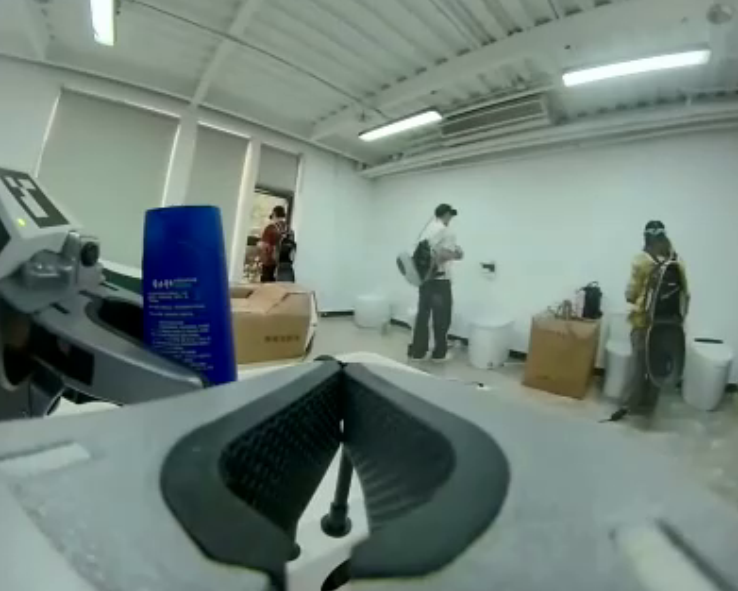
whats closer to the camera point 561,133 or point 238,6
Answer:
point 238,6
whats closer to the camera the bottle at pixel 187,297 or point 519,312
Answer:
bottle at pixel 187,297
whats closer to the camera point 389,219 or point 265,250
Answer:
point 265,250
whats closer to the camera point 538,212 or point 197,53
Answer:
point 197,53
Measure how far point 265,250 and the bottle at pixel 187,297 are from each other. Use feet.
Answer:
12.5
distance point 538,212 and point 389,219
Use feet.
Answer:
7.7
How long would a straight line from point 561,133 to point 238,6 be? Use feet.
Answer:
10.7
